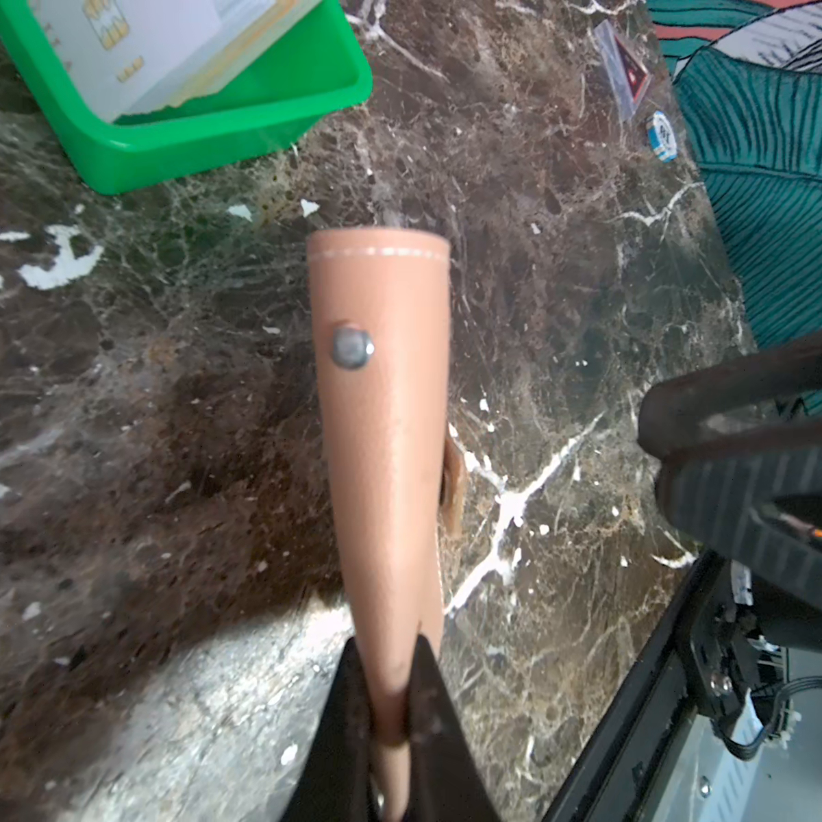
Fingertips to the card holder near <382, 427>: how far? Answer in a sentence.
It measures 0.052m.
